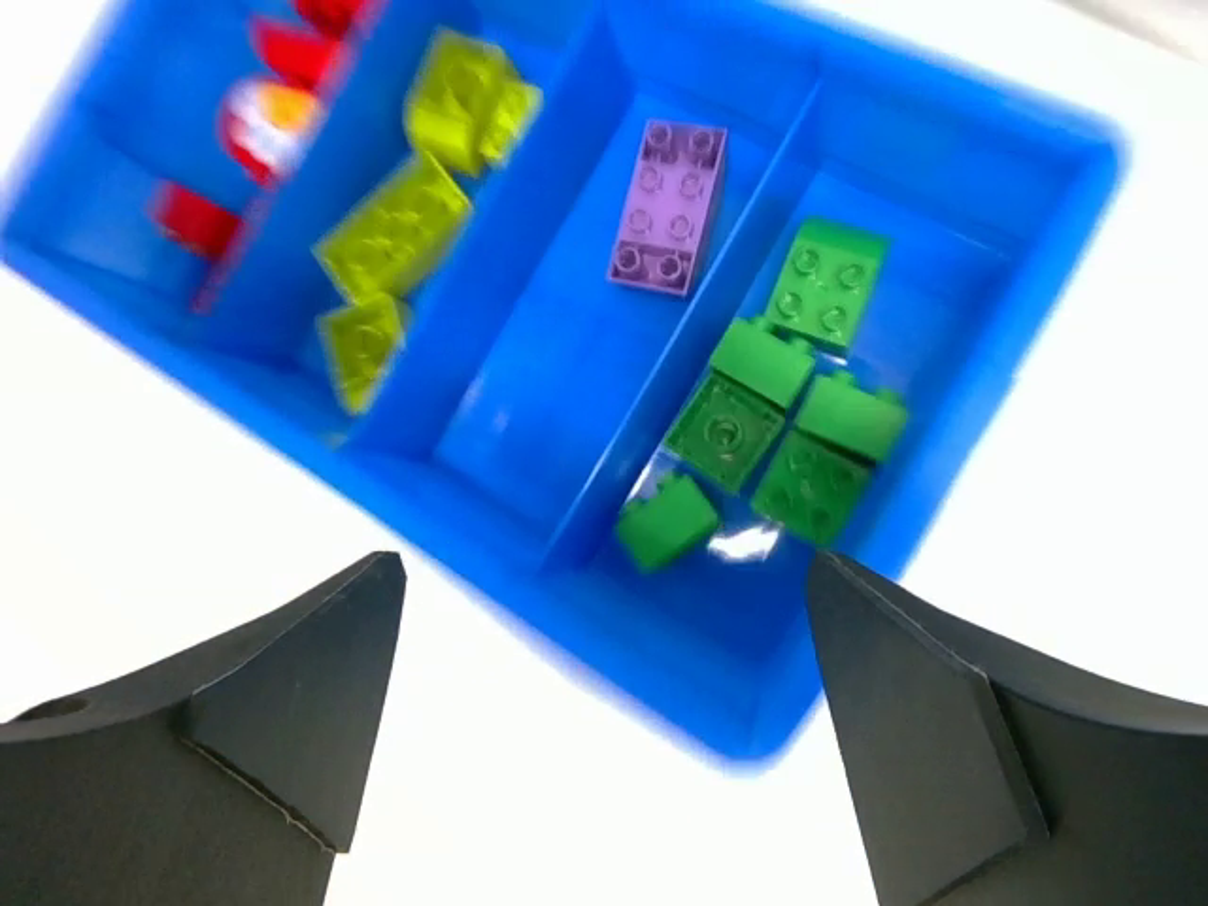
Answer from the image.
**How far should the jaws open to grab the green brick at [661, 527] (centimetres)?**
~2.1 centimetres

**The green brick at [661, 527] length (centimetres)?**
~3.3 centimetres

